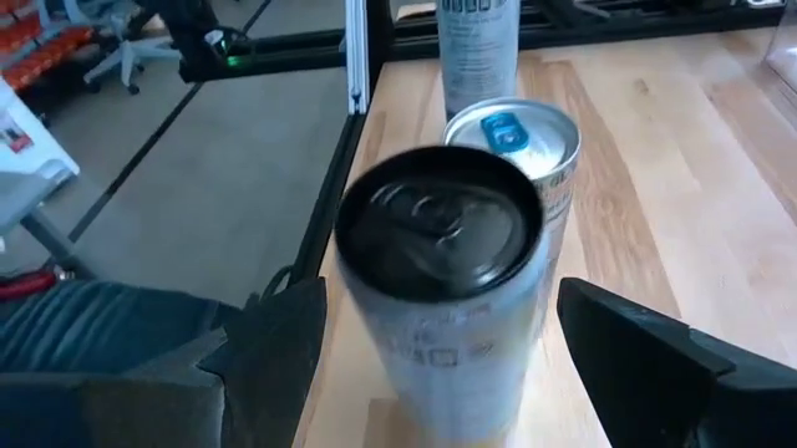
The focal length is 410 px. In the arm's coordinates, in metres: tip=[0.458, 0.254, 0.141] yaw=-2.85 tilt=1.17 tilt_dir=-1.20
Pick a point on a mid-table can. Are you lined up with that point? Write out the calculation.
Mid-table can: pixel (518, 128)
Spot straight below the gripper: (442, 296)
Error right in the picture ≈ 0.033 m
Error up in the picture ≈ 0.073 m
Picture right, in the arm's axes = (cos(yaw), sin(yaw)) = (cos(-2.85), sin(-2.85)) = (-0.958, -0.287)
Picture up, in the arm's axes = (-sin(yaw), cos(yaw)) = (0.287, -0.958)
Move = error right · picture right + error up · picture up = 0.033 · (-0.958, -0.287) + 0.073 · (0.287, -0.958) = (-0.011, -0.079) m
New position = tip + move = (0.458, 0.254) + (-0.011, -0.079) = (0.447, 0.175) m
Distance to move = √((-0.011)² + (-0.079)²) = 0.080 m
Lined up (within 0.02 m)? 0.080 ≥ 0.02, so no
